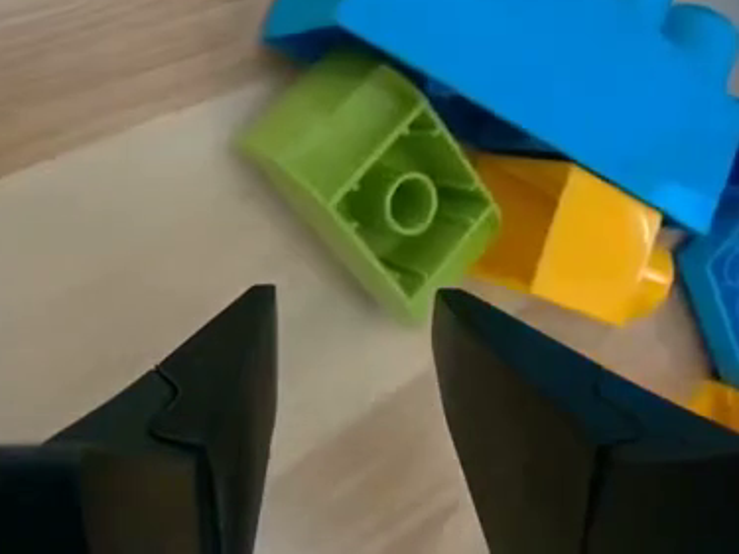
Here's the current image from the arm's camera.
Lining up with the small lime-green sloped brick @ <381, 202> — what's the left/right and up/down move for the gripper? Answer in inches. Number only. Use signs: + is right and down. (0.2, -0.4)
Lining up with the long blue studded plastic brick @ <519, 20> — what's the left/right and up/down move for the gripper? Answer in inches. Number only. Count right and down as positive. (1.3, -1.8)
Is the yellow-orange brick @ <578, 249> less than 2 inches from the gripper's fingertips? No
